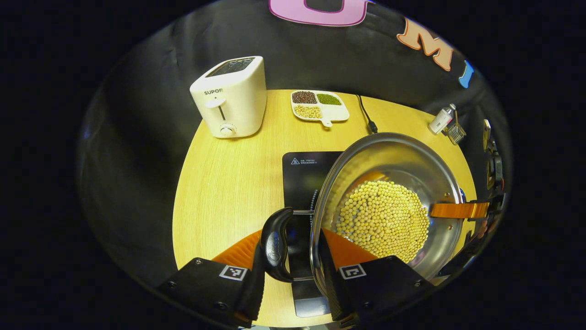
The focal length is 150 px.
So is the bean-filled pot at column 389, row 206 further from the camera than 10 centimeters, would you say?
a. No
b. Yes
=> b.
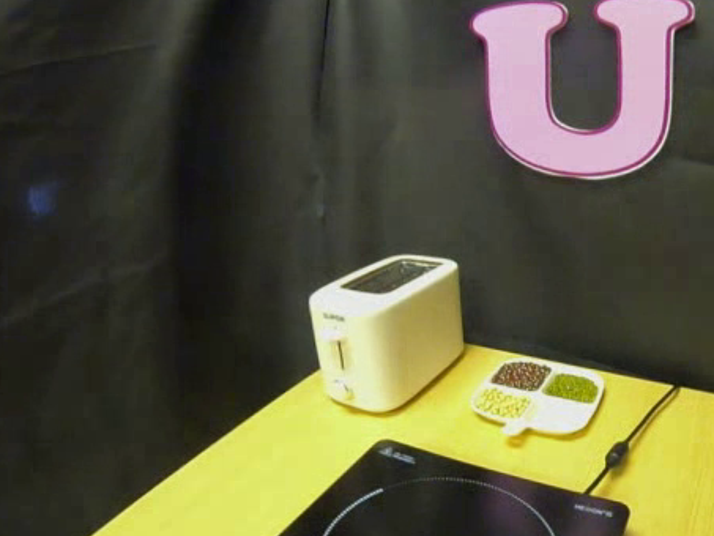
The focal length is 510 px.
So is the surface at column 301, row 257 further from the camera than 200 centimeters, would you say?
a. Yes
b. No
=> b.
